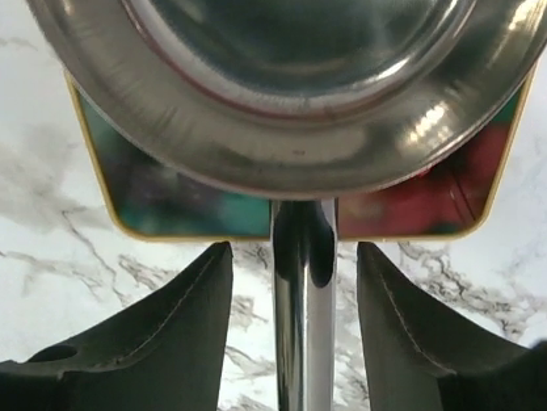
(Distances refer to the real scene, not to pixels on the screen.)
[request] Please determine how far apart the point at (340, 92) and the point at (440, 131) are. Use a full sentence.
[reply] The direct distance between the point at (340, 92) and the point at (440, 131) works out to 1.0 inches.
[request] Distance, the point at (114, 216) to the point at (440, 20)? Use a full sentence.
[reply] From the point at (114, 216) to the point at (440, 20) it is 4.2 inches.
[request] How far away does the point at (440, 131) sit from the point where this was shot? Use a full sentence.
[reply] The camera sees the point at (440, 131) at a depth of 4.5 inches.
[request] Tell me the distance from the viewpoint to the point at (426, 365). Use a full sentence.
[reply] From the viewpoint of this photo, the point at (426, 365) is 2.5 inches away.
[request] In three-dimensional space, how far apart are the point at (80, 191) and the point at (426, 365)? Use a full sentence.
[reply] Measured in 3D, the distance from the point at (80, 191) to the point at (426, 365) is 7.1 inches.
